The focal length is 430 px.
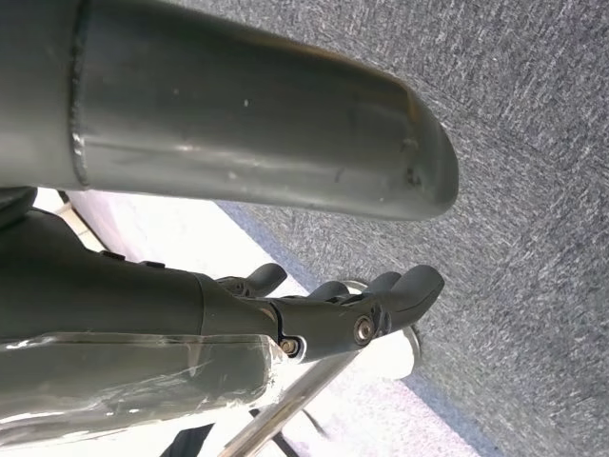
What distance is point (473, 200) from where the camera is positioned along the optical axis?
61.5 cm

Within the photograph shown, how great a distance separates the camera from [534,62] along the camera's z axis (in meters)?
0.466

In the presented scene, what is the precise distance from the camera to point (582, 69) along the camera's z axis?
436mm

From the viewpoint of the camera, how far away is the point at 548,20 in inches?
17.14

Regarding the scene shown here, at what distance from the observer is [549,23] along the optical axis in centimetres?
43.7

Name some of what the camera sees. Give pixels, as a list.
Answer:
- speckled grey carpet (586, 190)

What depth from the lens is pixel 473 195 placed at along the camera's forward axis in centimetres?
61.1
